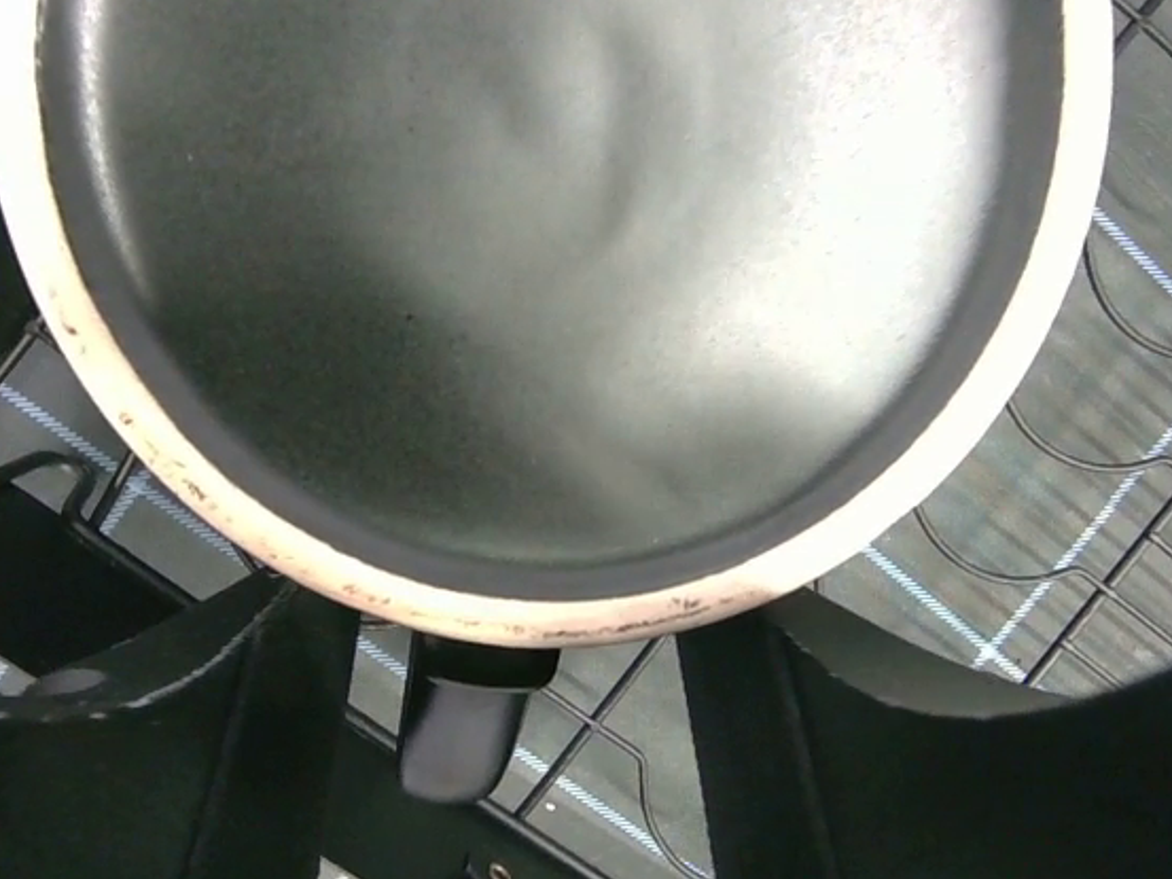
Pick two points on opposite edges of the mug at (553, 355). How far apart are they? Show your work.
Actual size ≈ 8.9 cm
Opposite edges: (64, 355), (1033, 355)
Size in pixels = 1033 - 64 = 969 px
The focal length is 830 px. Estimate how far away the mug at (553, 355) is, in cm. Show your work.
Depth = focal length · actual size / size in pixels = 830 · 8.9 / 969 = 7.6 cm
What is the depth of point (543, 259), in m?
0.08
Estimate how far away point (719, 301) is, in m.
0.08
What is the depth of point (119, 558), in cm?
19.2
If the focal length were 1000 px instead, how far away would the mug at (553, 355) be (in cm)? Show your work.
Depth = focal length · actual size / size in pixels = 1000 · 8.9 / 969 = 9.2 cm
